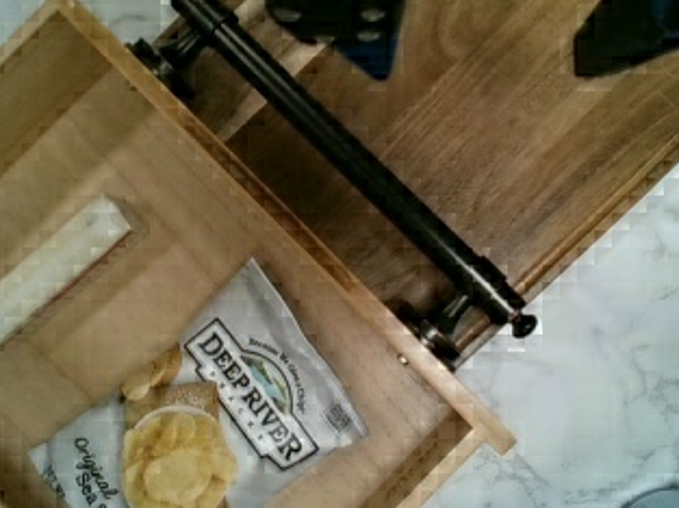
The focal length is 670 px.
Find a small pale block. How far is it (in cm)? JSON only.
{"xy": [46, 272], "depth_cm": 41.8}
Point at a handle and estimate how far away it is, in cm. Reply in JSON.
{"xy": [350, 159], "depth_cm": 38.8}
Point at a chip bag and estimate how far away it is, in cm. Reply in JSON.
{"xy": [209, 420], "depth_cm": 40.1}
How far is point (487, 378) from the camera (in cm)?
45.0
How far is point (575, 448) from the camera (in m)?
0.439
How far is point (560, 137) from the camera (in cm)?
44.9
